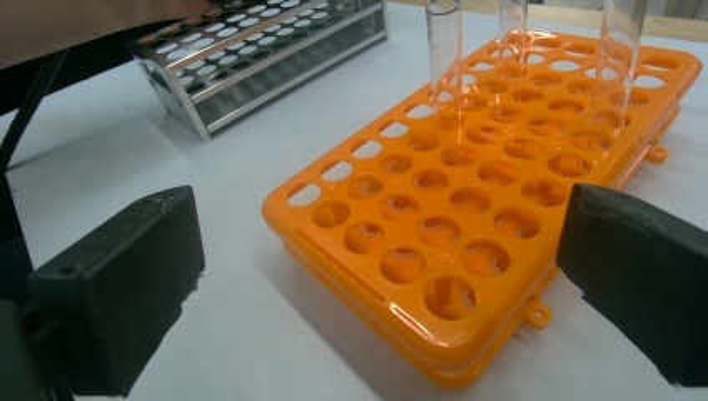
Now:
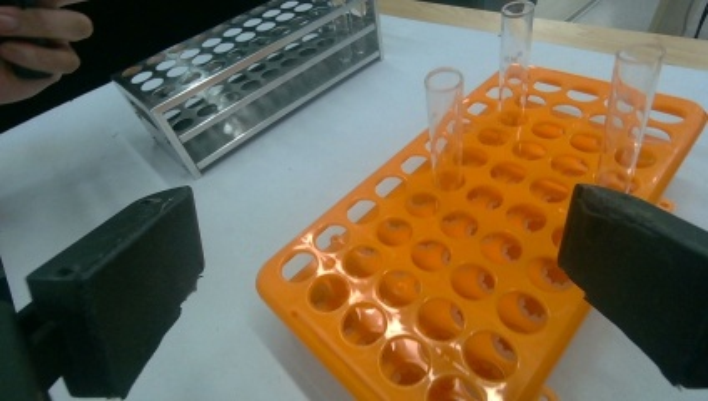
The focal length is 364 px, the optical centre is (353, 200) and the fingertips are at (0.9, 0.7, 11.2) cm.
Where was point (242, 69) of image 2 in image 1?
[254, 38]
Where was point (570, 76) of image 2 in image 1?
[567, 36]
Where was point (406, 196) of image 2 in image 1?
[408, 135]
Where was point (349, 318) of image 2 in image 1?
[351, 232]
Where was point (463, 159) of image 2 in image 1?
[463, 104]
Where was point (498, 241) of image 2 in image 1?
[495, 169]
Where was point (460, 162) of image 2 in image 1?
[460, 107]
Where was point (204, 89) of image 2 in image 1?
[216, 52]
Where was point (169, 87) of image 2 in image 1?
[183, 49]
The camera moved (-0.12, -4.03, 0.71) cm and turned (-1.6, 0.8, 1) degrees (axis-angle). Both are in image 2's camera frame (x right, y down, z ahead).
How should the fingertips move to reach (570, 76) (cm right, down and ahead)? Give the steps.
Same point in image 1: (567, 36)
Lens distortion: small
Without the rotation = (567, 36) rotated by (1.6, -0.8, -1) degrees = (560, 21)
Shift in y = 21 - 76 = -55 px
Pixels from centre = 21 - 200 = -179 px
Depth = (focal length * move down - pixels from centre * move ahead) / shift = (364 * (-4.03) - (-179) * 0.71) / (-55) = (-1466.92 - (-127.09)) / (-55) = -1339.83 / (-55) = 24.4 cm
Right of the camera ≈ 14.7 cm
Down from the camera ≈ -8.4 cm
Offset = (right, down, depth) - fingertips = (14.7, -8.4, 24.4) - (0.9, 0.7, 11.2) = (13.8, -9.1, 13.2) cm
If I closed now, would that point be between the fingertips? no
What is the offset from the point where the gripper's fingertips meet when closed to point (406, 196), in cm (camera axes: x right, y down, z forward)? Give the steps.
Same point in image 1: (408, 135)
Lens distortion: small
Without the rotation = (408, 135) rotated by (1.6, -0.8, -1) degrees = (402, 124)
Shift in y = 124 - 196 = -72 px
Pixels from centre = 124 - 200 = -76 px
Depth = (focal length * move down - pixels from centre * move ahead) / shift = (364 * (-4.03) - (-76) * 0.71) / (-72) = (-1466.92 - (-53.96)) / (-72) = -1412.96 / (-72) = 19.6 cm
Right of the camera = (x - centre x) * depth / focal length = (406 - 353) * 19.6 / 364 = 2.9 cm
Down from the camera = (y - centre y) * depth / focal length = (196 - 200) * 19.6 / 364 = -0.2 cm
Offset = (right, down, depth) - fingertips = (2.9, -0.2, 19.6) - (0.9, 0.7, 11.2) = (2.0, -0.9, 8.4) cm
If I closed now, would that point be between the fingertips? no
